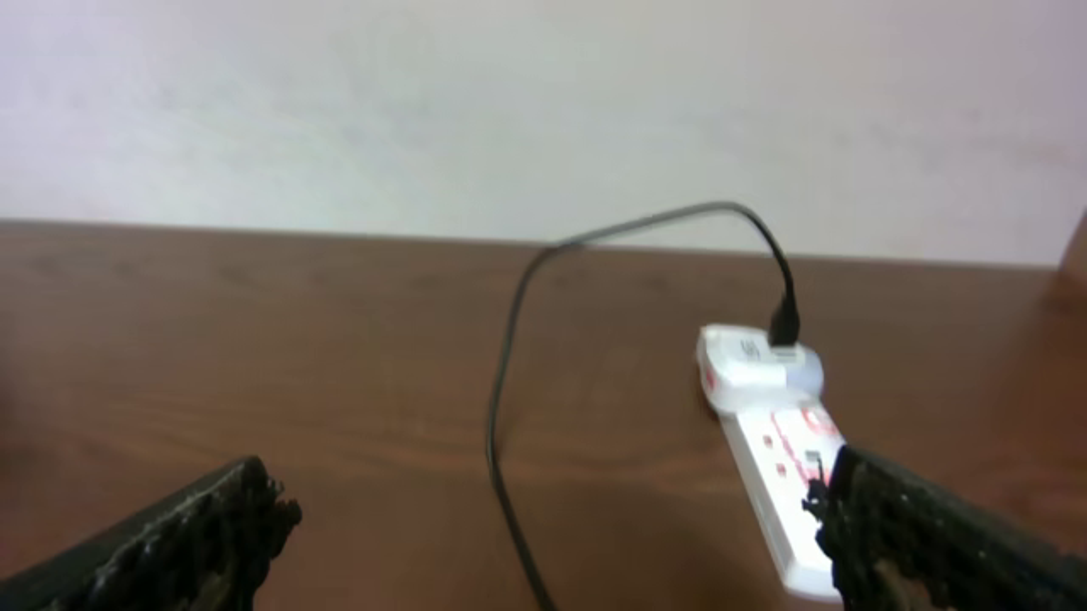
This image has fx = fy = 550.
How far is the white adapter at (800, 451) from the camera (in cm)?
34.0
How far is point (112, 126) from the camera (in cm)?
58.4
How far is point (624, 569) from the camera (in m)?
0.27
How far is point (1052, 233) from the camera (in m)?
0.61
